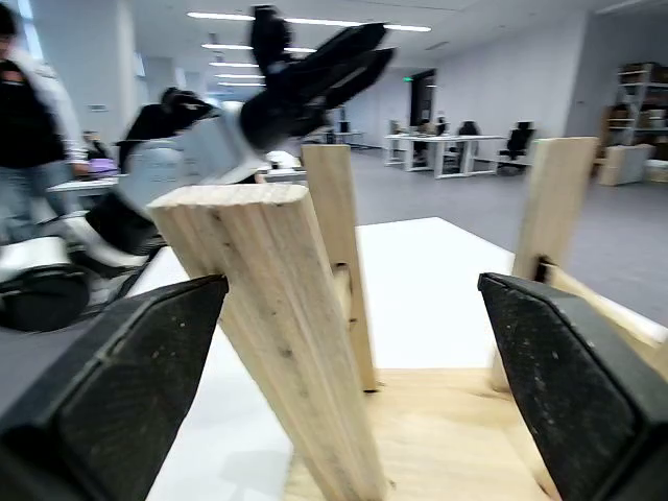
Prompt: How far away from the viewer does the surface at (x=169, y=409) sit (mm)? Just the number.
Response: 69

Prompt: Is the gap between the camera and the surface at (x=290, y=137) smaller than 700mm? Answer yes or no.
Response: yes

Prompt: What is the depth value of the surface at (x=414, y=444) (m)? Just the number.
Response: 0.254

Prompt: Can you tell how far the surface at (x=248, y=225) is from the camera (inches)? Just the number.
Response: 3.8

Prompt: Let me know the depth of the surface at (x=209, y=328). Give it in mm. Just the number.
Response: 88

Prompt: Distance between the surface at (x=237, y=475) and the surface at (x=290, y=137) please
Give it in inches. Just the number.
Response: 11.0

